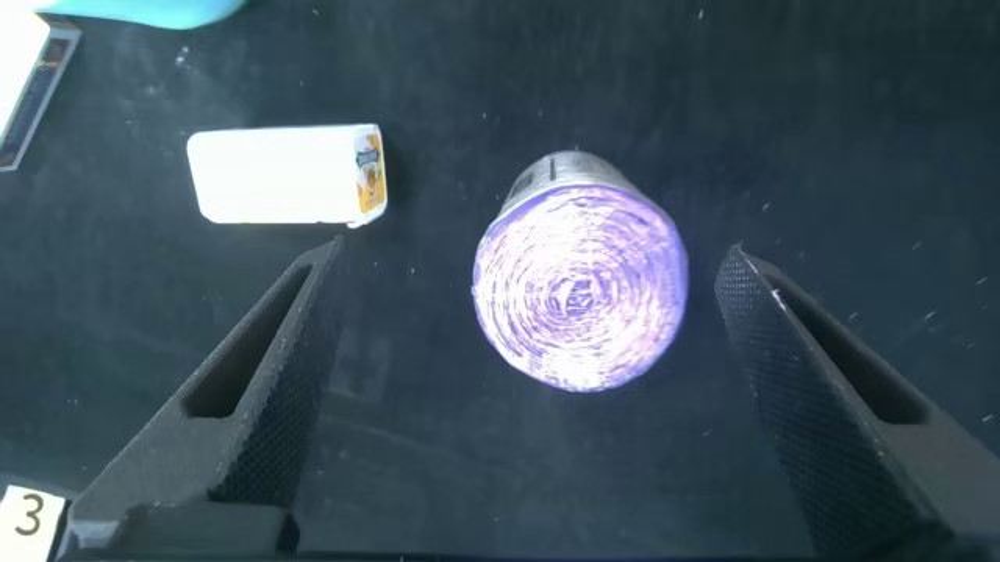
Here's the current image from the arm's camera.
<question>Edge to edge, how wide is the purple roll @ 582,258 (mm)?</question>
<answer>62 millimeters</answer>
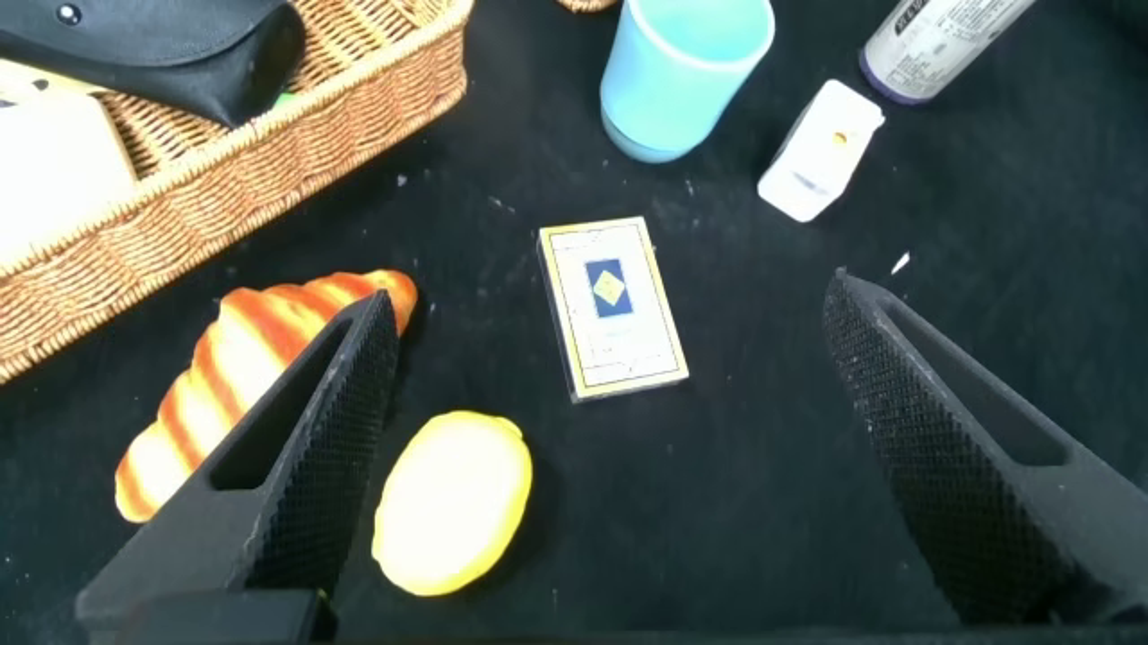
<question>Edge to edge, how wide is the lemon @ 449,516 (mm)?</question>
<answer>55 millimeters</answer>
